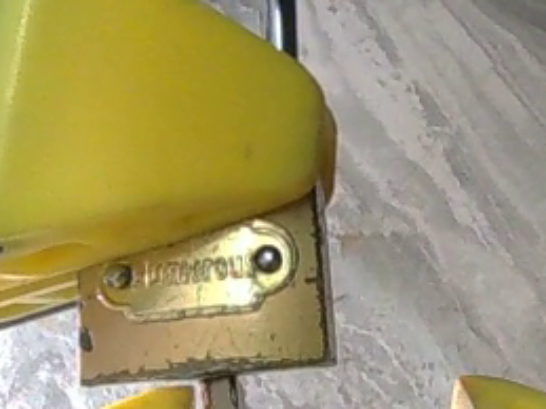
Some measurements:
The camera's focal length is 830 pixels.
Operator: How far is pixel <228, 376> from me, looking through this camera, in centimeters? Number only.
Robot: 9.6
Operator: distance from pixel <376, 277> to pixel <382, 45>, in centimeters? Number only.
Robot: 5.1
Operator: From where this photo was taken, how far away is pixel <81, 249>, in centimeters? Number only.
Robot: 9.2
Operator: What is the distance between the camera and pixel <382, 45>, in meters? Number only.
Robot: 0.179
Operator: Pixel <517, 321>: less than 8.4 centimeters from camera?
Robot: Nope
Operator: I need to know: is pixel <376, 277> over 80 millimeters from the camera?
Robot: Yep
